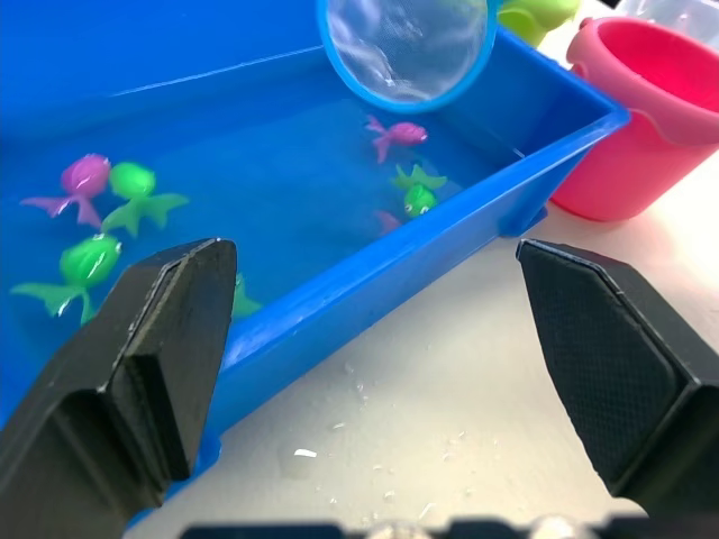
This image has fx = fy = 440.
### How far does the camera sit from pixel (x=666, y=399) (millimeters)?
58

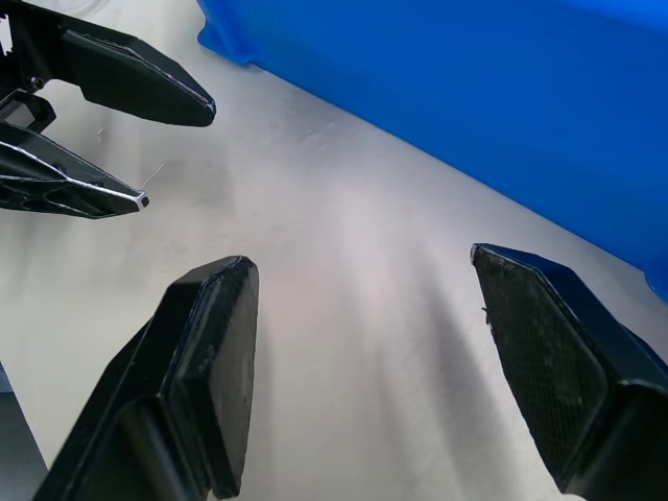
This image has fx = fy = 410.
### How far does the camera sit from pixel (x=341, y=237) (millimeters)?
163

